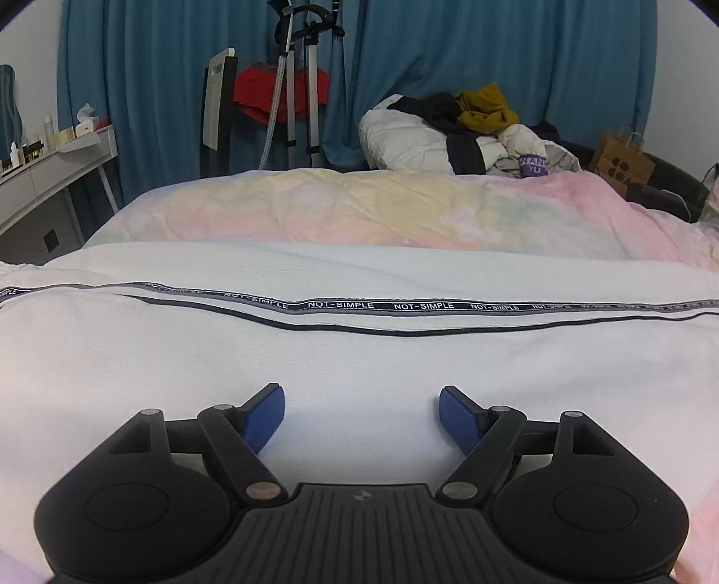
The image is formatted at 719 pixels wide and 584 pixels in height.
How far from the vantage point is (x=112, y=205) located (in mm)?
1237

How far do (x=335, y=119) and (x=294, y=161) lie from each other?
0.256 meters

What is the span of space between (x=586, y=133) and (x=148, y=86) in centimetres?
219.4

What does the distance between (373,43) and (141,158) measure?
1.183 m

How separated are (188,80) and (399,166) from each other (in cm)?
105.8

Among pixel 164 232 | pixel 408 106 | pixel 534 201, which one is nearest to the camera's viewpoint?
pixel 164 232

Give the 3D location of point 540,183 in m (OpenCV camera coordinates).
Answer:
(0.329, -0.242, 0.530)

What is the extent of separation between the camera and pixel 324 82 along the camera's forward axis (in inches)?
45.15

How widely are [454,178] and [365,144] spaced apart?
0.684 m

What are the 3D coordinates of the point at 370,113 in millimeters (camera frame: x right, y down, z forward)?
(33, -751, 1104)

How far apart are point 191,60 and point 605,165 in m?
1.988

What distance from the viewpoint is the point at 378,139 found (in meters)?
0.990

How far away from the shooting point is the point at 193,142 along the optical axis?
1.256m

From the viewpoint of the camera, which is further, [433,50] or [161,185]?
[161,185]

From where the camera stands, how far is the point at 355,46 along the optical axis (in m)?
1.088

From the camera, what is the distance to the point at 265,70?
1.024m

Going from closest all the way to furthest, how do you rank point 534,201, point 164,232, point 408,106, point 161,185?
point 164,232 < point 534,201 < point 408,106 < point 161,185

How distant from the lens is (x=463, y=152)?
3.082 ft

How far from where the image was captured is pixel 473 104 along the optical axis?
1.011 metres

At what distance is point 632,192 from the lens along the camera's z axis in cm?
85.6

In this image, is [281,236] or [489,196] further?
[489,196]

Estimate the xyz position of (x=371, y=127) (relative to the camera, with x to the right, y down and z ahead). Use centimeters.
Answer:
(3.2, -64.5, 104.3)

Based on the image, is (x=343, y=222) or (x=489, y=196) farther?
(x=489, y=196)
